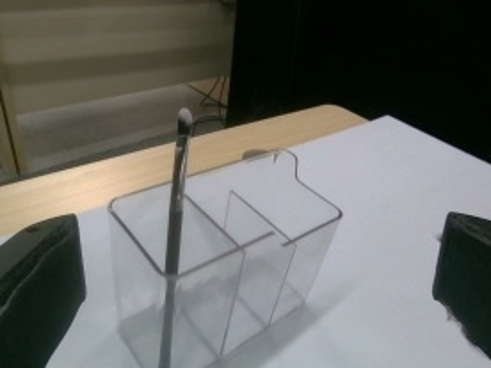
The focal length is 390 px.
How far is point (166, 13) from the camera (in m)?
1.496
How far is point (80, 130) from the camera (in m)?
1.655
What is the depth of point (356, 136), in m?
0.524
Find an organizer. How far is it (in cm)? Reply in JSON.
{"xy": [258, 221], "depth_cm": 23.2}
